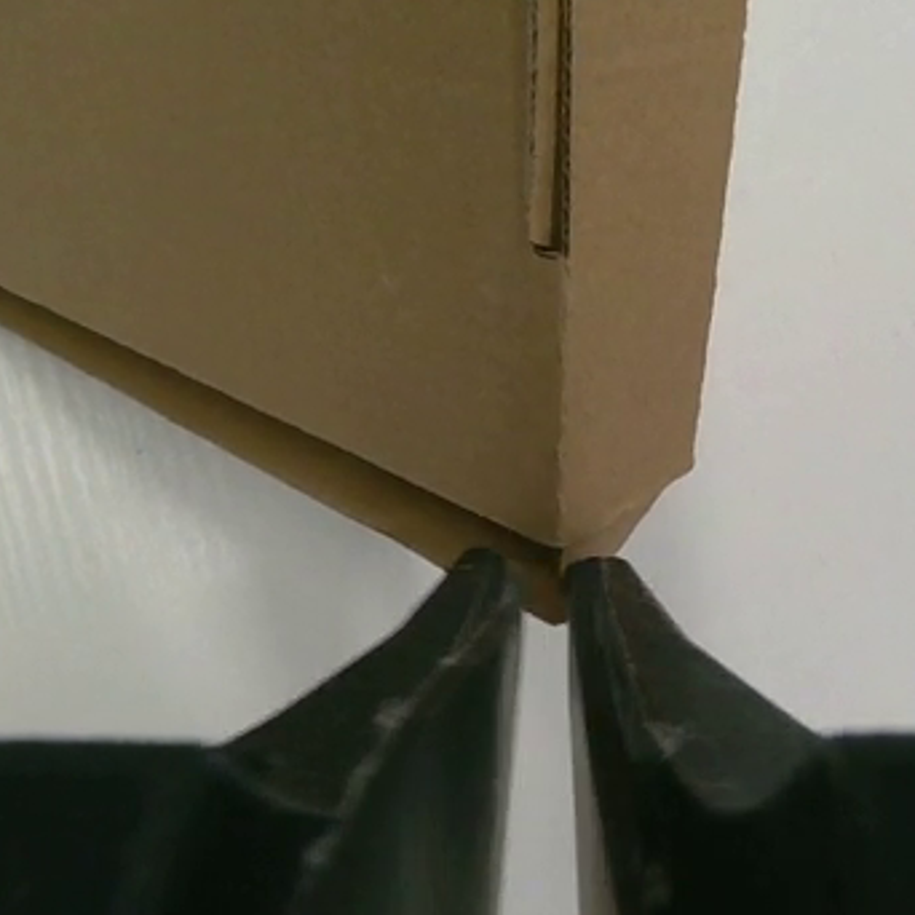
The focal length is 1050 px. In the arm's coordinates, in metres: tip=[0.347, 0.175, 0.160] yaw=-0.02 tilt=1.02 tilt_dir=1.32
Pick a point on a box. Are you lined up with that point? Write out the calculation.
Box: pixel (247, 132)
Spot straight below the gripper: (540, 575)
Gap right in the picture ≈ -0.041 m
Gap up in the picture ≈ 0.063 m
Picture right, in the arm's axes = (cos(yaw), sin(yaw)) = (cos(-0.02), sin(-0.02)) = (1.000, -0.020)
Picture up, in the arm's axes = (-sin(yaw), cos(yaw)) = (0.020, 1.000)
Move = gap right × picture right + gap up × picture up = -0.041 × (1.000, -0.020) + 0.063 × (0.020, 1.000) = (-0.040, 0.064) m
New position = tip + move = (0.347, 0.175) + (-0.040, 0.064) = (0.307, 0.239) m
Distance to move = √((-0.040)² + 0.064²) = 0.075 m
Lined up (within 0.02 m)? 0.075 ≥ 0.02, so no
